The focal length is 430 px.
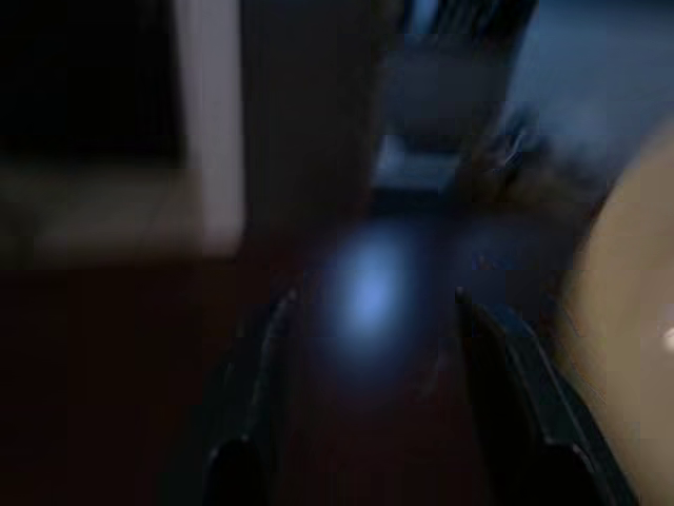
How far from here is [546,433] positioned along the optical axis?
0.067 m

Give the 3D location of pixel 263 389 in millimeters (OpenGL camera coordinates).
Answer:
(-13, -23, -73)

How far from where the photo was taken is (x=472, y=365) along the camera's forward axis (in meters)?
0.093

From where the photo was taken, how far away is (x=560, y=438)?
0.217 feet

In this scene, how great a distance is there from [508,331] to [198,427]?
59mm

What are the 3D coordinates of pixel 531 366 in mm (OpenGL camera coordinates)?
(34, -21, -77)

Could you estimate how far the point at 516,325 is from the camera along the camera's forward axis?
0.282 feet

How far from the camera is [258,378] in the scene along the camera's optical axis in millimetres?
74

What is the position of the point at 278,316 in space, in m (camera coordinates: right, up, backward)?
(-0.013, -0.014, -0.092)

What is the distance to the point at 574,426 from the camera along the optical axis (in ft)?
0.221

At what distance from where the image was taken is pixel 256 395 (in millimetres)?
71

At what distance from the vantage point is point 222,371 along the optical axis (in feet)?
0.248

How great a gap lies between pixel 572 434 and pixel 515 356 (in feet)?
0.053

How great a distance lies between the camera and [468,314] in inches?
3.88
